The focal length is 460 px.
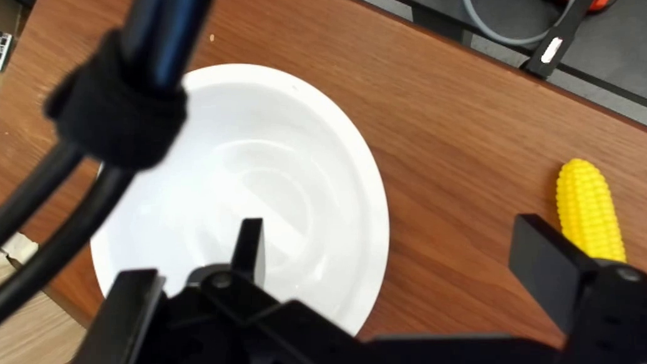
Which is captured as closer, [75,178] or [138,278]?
[138,278]

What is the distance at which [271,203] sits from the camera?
365mm

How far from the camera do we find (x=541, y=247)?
143 millimetres

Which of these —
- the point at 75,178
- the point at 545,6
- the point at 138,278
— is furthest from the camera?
the point at 75,178

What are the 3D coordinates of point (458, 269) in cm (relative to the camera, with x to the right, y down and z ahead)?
(9.9, 6.4, 33.7)

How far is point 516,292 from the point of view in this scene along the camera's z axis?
327 mm

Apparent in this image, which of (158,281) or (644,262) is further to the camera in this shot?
(644,262)

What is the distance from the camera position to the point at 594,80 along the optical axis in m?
0.363

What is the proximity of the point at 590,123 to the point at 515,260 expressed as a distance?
8.14 inches

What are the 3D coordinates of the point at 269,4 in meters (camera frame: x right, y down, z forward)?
(-0.045, -0.149, 0.385)

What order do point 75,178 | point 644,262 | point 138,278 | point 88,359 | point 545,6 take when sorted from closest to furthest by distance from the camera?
1. point 88,359
2. point 138,278
3. point 644,262
4. point 545,6
5. point 75,178

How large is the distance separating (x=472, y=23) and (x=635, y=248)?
0.209m

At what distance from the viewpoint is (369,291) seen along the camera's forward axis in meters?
0.273

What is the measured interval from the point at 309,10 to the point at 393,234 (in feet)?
0.636

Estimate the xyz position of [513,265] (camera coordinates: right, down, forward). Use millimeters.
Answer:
(67, 30, 163)

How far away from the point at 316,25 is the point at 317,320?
0.322 m

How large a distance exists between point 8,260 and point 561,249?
49.7 centimetres

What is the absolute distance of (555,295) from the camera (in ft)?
0.447

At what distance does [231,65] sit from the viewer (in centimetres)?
30.7

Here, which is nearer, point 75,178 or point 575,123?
point 575,123

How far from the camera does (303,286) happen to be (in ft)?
1.143

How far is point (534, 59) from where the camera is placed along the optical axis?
0.329 meters

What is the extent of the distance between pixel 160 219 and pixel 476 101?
25.5 centimetres
